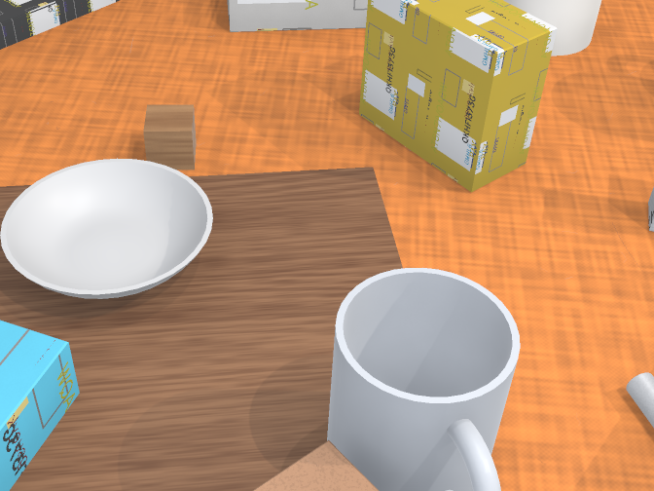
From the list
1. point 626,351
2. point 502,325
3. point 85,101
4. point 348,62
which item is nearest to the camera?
point 502,325

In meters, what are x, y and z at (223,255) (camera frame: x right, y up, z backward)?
(-0.059, -0.006, -0.514)

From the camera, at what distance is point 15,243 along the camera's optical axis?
485 mm

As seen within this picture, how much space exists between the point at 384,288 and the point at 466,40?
0.193m

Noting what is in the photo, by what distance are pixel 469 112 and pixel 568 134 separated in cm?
11.3

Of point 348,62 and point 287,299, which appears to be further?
point 348,62

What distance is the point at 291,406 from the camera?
17.18 inches

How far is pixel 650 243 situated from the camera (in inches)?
21.23

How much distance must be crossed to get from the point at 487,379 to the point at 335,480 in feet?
0.289

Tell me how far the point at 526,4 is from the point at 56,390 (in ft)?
1.489

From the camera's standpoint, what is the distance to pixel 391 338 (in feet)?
1.355

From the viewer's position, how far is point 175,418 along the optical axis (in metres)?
0.428

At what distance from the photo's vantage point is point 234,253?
516 mm

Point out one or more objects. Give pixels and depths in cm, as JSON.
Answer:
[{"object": "box", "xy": [456, 82], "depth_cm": 53.7}, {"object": "block", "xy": [170, 135], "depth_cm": 55.5}, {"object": "bowl", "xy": [106, 228], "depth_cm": 52.1}]

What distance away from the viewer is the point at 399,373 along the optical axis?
431 millimetres

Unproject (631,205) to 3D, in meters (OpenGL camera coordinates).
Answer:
(0.187, 0.025, -0.565)

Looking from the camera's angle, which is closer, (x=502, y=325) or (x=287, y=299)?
(x=502, y=325)

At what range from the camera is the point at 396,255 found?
1.708ft
